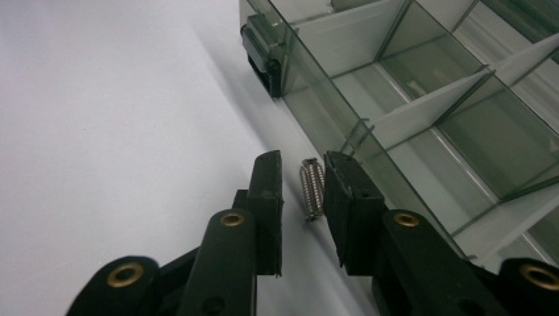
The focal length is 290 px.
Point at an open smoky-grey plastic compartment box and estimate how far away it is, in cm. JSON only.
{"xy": [422, 104], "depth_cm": 10.2}
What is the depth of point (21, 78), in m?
0.134
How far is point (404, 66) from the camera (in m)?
0.147
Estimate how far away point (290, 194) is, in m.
0.123
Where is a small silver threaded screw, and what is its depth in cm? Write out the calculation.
Location: (313, 186)
Edge pixels: (311, 158), (311, 219)
Apparent size = 219 − 158 = 61 px
True size ≈ 2.6 cm
Distance from the camera = focal length × true size / apparent size = 290 × 2.6 / 61 = 12.4 cm
